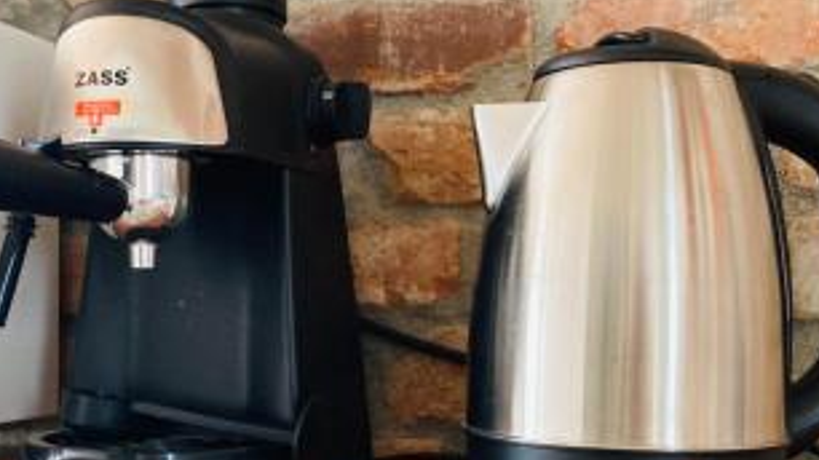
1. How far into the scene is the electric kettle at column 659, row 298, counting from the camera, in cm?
84.0
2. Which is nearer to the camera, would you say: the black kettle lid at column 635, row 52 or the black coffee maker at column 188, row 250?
black kettle lid
